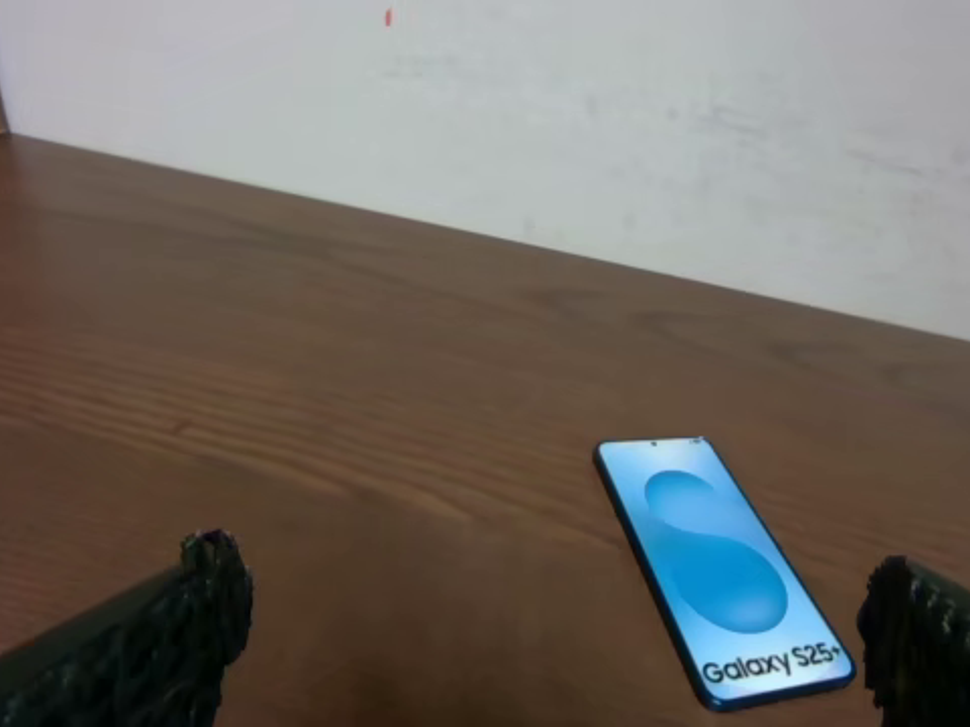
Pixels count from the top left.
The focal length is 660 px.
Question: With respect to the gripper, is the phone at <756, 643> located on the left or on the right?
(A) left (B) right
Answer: (B) right

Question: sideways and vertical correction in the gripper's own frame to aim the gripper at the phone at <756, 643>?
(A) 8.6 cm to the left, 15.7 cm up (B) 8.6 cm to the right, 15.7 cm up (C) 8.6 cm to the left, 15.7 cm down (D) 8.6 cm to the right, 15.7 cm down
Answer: (D) 8.6 cm to the right, 15.7 cm down

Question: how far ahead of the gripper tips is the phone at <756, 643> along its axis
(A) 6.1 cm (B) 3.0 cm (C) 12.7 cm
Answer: (C) 12.7 cm

